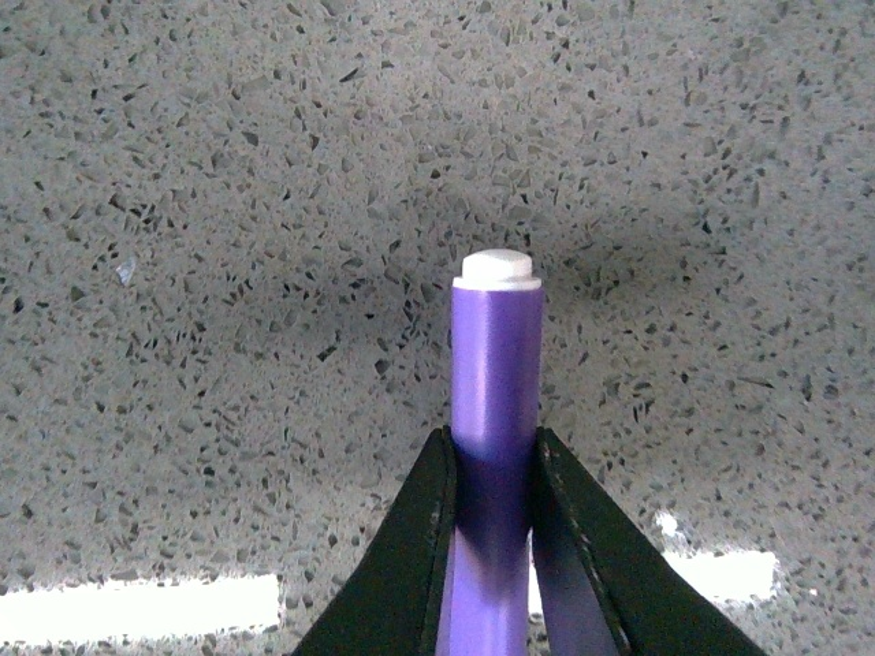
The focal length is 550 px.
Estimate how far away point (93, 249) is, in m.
0.10
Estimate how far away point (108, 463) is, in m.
0.11
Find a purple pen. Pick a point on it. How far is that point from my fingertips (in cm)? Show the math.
Where the fingertips would meet: pixel (485, 451), depth ≈ 10.2 cm
Purple pen: pixel (496, 293), depth ≈ 8.7 cm
Ahead = object depth − fingertip depth = 8.7 − 10.2 = -1.5 cm
Right of the fingertips ≈ 0.1 cm
Down from the fingertips ≈ -2.8 cm
Straight-line distance = √(ahead² + right² + down²) = √((-1.5)² + 0.1² + (-2.8)²) = 3.2 cm
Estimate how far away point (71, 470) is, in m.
0.11
